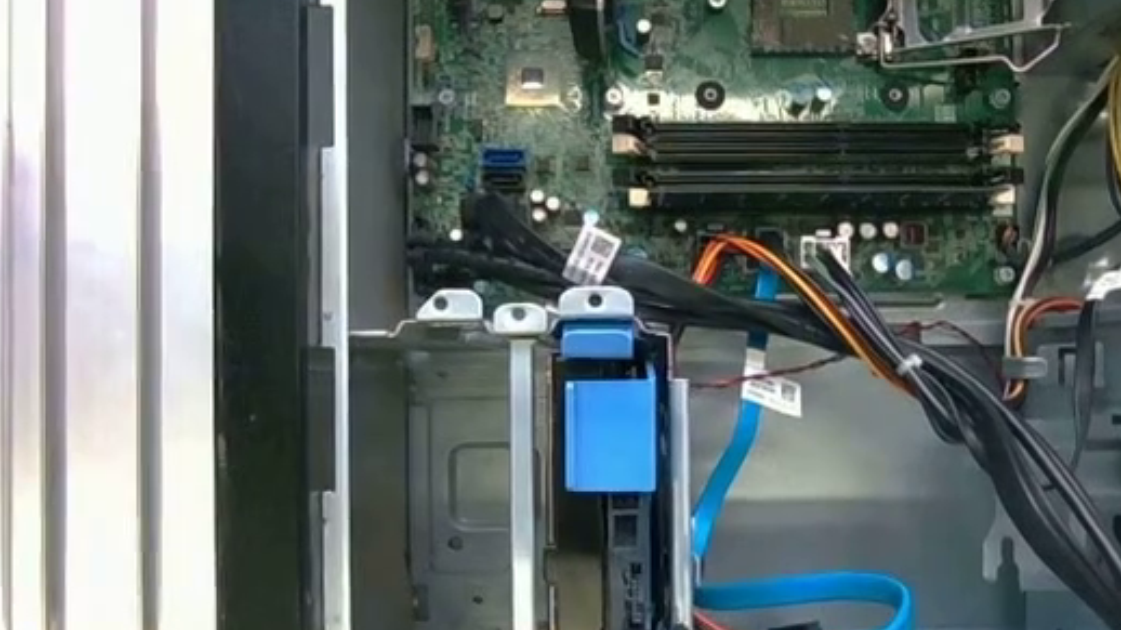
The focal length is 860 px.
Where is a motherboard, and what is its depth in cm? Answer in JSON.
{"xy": [654, 63], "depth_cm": 34.2}
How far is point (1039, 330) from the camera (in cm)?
31.9
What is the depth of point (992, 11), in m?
0.346
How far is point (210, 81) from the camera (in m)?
0.184
